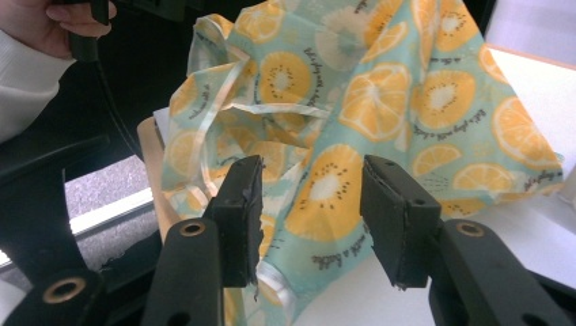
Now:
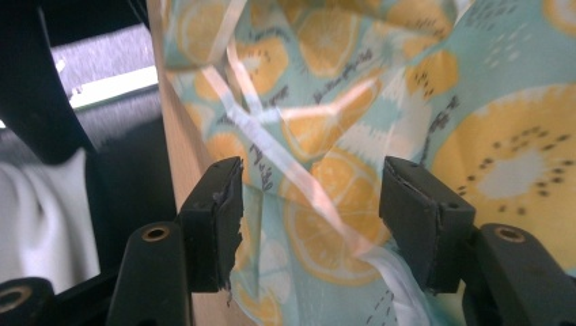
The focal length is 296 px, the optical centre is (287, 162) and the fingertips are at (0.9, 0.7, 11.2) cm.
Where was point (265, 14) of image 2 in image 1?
[226, 146]
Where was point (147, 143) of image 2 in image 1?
[143, 257]
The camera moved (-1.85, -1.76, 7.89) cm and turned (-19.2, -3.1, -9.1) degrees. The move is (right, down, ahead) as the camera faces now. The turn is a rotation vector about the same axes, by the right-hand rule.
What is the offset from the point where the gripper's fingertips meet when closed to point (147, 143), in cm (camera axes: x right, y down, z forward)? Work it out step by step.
Match in image 1: (143, 257)
Lens distortion: small
Corrected for the turn = (143, 257) rotated by (19.2, 3.1, 9.1) degrees = (162, 133)
Disparity in x = 162 - 147 = 15 px
Pixels from centre = 162 - 287 = -125 px
Depth = (focal length * move right - pixels from centre * move ahead) / disparity = (296 * (-1.85) - (-125) * 7.89) / 15 = (-547.6 - (-986.25)) / 15 = 438.65 / 15 = 29.2 cm
Right of the camera = (x - centre x) * depth / focal length = (147 - 287) * 29.2 / 296 = -13.8 cm
Down from the camera = (y - centre y) * depth / focal length = (143 - 162) * 29.2 / 296 = -1.9 cm
From the fingertips = (right, down, depth) - fingertips = (-13.8, -1.9, 29.2) - (0.9, 0.7, 11.2) = (-14.7, -2.6, 18.0) cm
Would closing now pinch that exact spot? no
